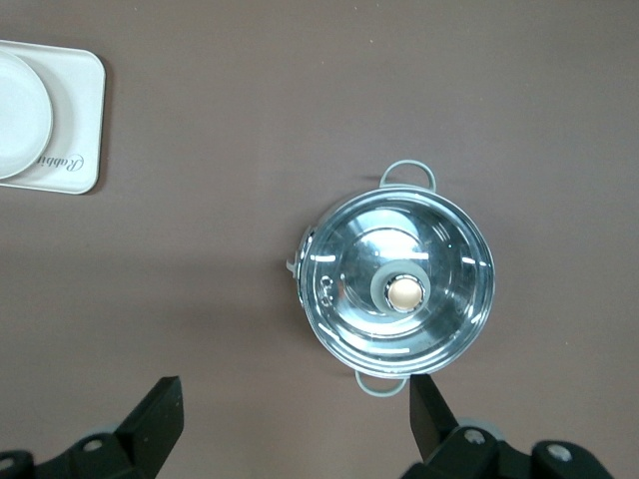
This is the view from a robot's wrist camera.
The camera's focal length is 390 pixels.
viewer distance to the surface at (459,129) (centimetres):
59.2
measured depth of the surface at (240,133) (centimetres):
60.0
the surface at (333,434) depth from viewpoint (centimetres):
62.8
the surface at (187,374) depth estimate (centimetres):
62.6
point-to-point distance the surface at (240,133)–the surface at (229,433) (centimetres):
48.6
measured depth of the surface at (229,433) (centimetres):
63.1
the surface at (196,140) z-depth (centimetres):
60.2
